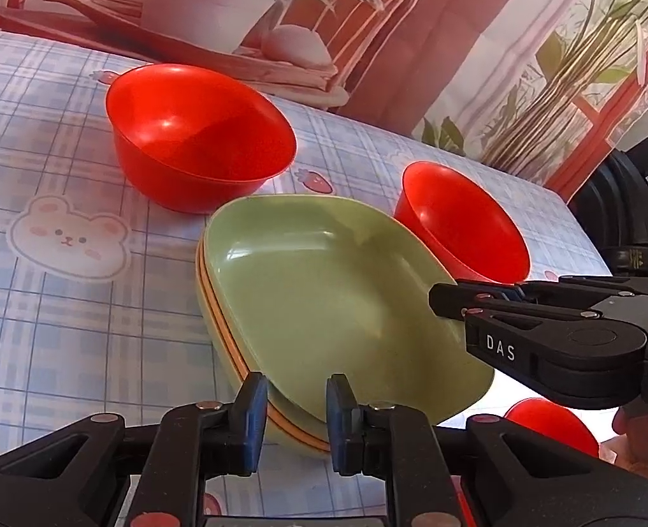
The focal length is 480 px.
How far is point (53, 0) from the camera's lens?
384mm

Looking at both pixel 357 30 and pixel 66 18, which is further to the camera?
pixel 357 30

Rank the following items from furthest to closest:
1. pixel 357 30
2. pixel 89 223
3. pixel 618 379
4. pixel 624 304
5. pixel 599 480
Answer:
pixel 357 30, pixel 89 223, pixel 624 304, pixel 618 379, pixel 599 480

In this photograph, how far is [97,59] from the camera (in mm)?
342

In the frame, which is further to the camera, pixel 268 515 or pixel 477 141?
pixel 477 141

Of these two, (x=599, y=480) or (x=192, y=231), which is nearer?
(x=599, y=480)

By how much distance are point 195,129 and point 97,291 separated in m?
0.142

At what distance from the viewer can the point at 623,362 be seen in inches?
5.20

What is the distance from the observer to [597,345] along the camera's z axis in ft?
0.473

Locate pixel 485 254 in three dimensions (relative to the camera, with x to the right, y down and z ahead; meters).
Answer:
(0.130, -0.008, 0.369)

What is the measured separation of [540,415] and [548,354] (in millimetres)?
115

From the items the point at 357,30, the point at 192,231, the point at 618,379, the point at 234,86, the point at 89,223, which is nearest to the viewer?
the point at 618,379

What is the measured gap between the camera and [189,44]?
18.28 inches

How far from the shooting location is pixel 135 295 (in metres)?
0.225

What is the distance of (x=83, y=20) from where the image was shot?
414mm

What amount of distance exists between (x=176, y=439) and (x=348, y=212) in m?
0.224

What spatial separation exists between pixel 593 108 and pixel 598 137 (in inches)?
2.90

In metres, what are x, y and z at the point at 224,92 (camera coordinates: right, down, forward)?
(-0.066, -0.116, 0.303)

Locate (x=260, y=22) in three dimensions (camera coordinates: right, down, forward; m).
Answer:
(-0.066, -0.263, 0.471)

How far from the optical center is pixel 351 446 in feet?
0.330

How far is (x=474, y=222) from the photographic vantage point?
377 mm

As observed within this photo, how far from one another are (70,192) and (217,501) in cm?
18.5

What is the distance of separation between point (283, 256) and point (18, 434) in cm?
16.7
